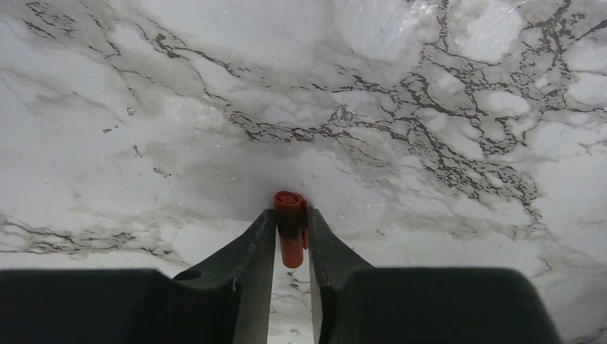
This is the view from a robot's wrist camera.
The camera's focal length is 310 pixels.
Find out if pixel (29, 112) is farther than 5.2 cm from the camera
Format: JSON
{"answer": true}

Find out if the red marker cap at (289, 204) is farther than 30 cm from the camera
Format: JSON
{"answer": false}

Find out if pixel (589, 270) is farther than 47 cm from the camera
Format: JSON
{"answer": false}

